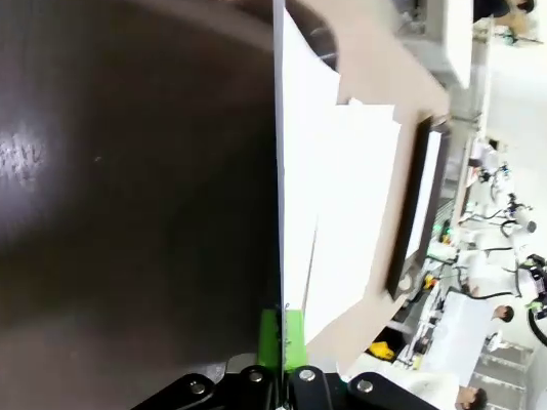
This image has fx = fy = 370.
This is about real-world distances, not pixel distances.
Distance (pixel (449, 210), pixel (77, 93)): 281 cm
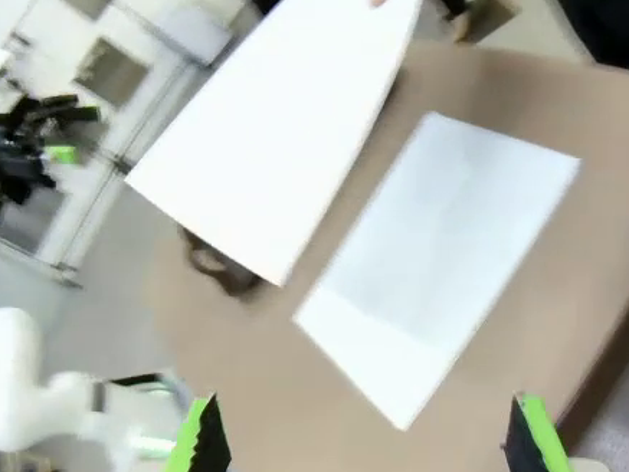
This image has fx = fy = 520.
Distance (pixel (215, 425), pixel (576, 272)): 35 cm
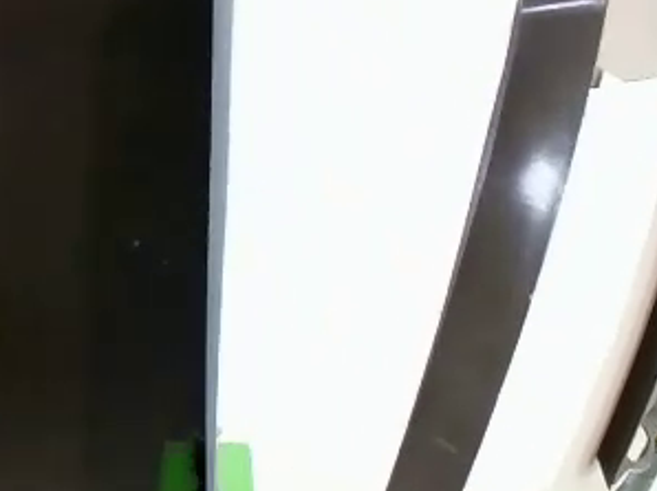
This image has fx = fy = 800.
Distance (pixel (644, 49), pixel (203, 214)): 34 cm
